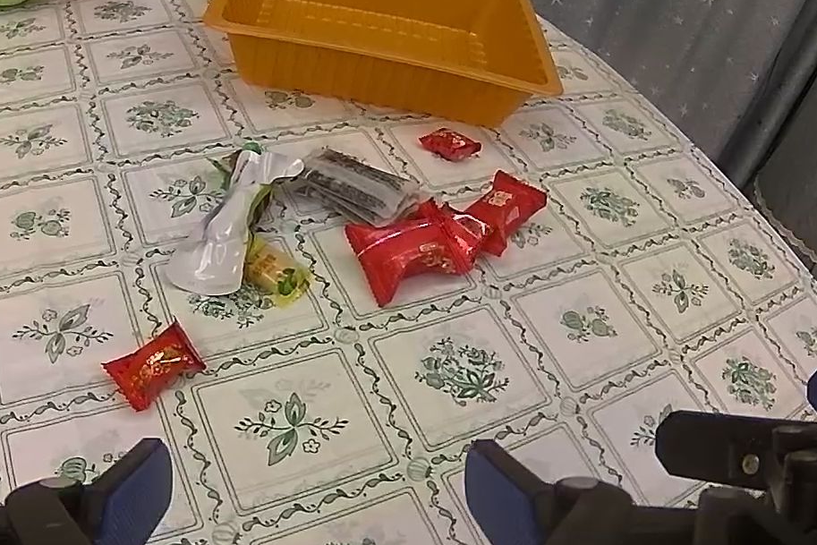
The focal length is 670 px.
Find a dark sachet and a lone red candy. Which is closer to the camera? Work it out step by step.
Dark sachet: at (355, 183), depth ≈ 41.8 cm
Lone red candy: at (153, 365), depth ≈ 32.6 cm
Depths: 32.6 < 41.8
Closer to the camera: lone red candy
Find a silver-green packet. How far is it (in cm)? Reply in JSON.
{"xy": [225, 233], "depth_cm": 38.4}
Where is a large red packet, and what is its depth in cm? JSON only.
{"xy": [409, 260], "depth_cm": 38.2}
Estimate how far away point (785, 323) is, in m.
0.432
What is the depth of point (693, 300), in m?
0.435
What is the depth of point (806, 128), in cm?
111.2
